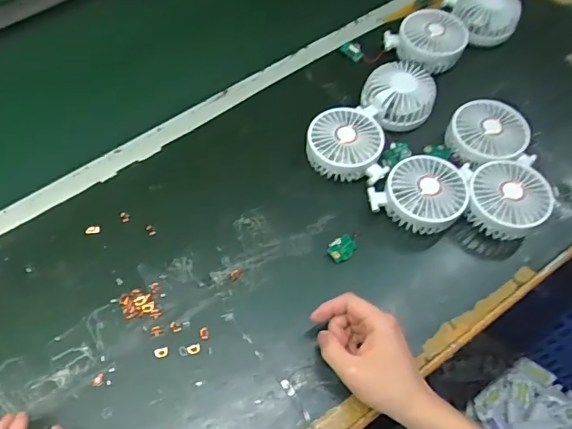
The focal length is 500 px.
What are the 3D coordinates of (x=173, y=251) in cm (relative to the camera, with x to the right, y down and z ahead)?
(-12.8, 4.2, 55.6)

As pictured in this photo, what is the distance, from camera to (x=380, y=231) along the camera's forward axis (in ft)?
1.893

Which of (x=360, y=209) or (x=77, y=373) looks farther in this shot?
(x=360, y=209)

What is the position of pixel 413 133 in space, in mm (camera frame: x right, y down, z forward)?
(151, -96, 625)

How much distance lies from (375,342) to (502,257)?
20.3 cm

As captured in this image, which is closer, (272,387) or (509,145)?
(272,387)

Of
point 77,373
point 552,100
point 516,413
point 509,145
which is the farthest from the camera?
point 516,413

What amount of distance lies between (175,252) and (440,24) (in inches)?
17.05

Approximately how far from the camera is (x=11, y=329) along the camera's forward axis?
1.627 ft

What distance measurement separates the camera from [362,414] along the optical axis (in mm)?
474

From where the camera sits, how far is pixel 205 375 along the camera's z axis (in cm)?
48.5

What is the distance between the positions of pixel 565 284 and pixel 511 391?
11.62 inches

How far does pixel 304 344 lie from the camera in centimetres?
50.9

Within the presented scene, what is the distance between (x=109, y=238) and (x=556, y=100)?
561mm

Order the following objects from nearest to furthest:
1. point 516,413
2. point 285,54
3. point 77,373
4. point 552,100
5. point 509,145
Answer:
point 77,373, point 509,145, point 552,100, point 285,54, point 516,413

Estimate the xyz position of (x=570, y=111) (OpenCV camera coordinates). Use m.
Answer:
(0.339, -0.122, 0.643)

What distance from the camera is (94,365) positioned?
1.585ft

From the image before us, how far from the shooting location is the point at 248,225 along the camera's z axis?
22.51 inches

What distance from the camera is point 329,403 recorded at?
0.481 meters

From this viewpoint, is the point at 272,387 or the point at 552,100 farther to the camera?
the point at 552,100

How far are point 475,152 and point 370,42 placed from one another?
22.4 cm

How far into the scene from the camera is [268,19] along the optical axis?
765mm

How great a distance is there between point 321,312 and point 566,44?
1.527 feet
